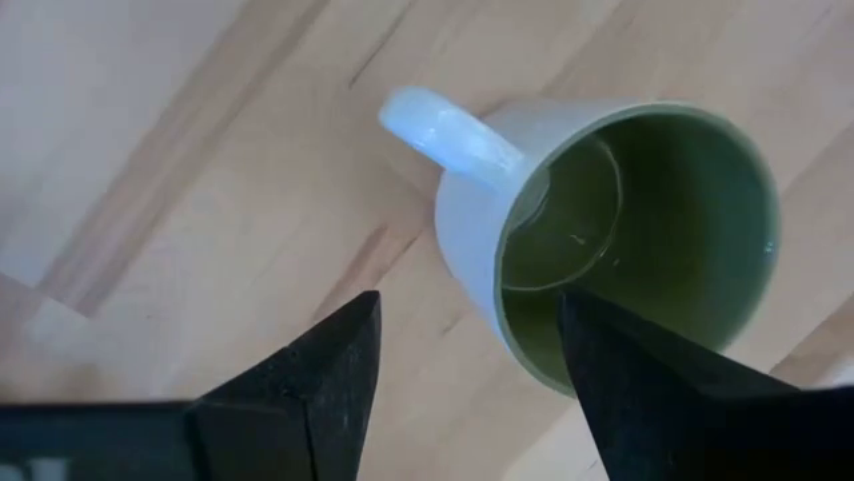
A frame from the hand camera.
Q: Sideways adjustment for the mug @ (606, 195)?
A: right by 7.7 cm
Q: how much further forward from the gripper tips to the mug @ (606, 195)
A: around 10.8 cm
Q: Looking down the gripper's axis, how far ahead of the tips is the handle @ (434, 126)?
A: around 2.7 cm
